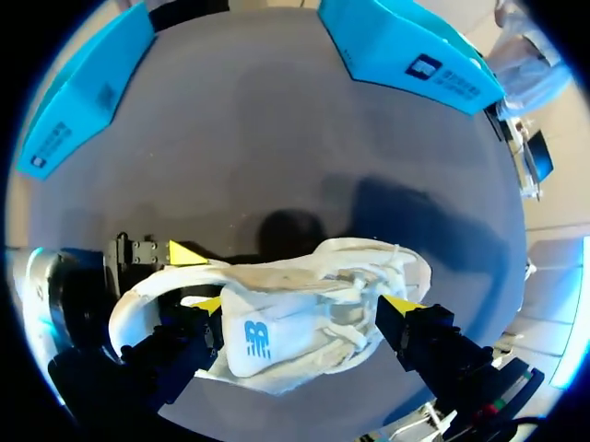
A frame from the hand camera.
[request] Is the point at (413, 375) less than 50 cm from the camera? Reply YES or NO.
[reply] YES
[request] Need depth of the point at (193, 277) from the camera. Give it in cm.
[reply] Approx. 10.3 cm
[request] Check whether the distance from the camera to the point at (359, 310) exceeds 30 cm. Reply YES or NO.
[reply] NO
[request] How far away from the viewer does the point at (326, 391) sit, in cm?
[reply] Approx. 19.2 cm
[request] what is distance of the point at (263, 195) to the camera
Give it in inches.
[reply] Approx. 7.8 in
